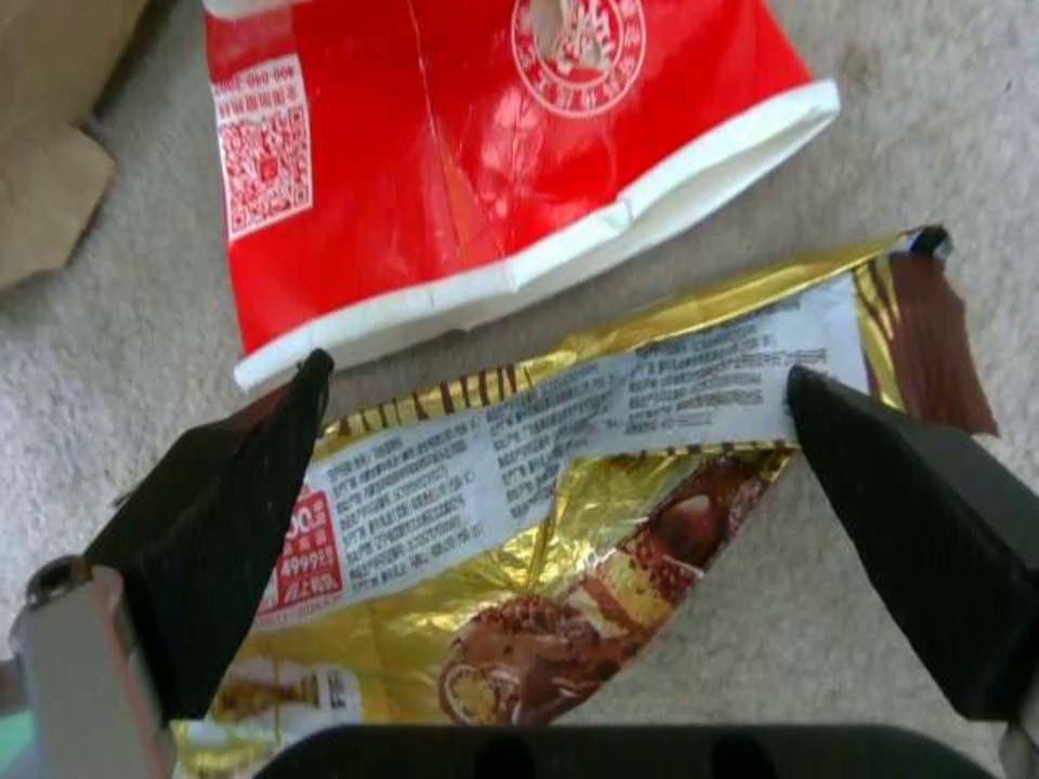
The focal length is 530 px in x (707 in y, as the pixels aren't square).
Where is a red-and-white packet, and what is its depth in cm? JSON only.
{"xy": [487, 163], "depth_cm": 15.2}
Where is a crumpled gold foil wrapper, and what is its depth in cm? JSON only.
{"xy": [520, 509], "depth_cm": 14.2}
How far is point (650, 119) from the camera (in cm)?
14.8
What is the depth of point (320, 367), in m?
0.119
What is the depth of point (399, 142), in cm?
15.4
